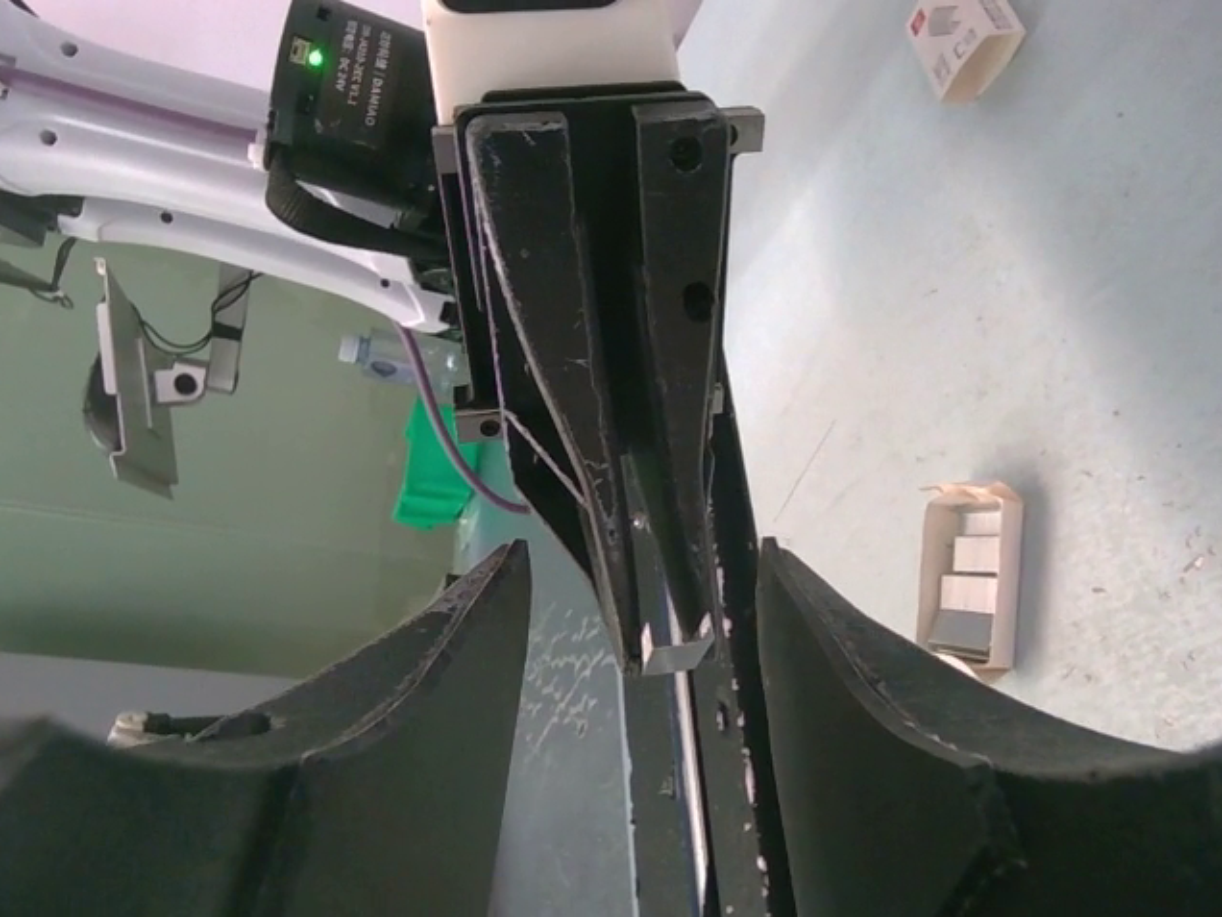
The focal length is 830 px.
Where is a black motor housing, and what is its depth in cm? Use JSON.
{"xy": [352, 87], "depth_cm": 24.5}
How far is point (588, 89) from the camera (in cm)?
19.5
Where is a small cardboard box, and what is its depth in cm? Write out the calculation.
Location: (969, 43)
Edges: (915, 50), (1015, 50)
Size in the image = 1015 - 915 = 100 px
Physical size ~ 4.1 cm
Distance = focal length * physical size / size in the image = 830 * 4.1 / 100 = 34.0 cm
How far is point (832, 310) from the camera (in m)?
0.392
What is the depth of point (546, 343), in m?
0.184
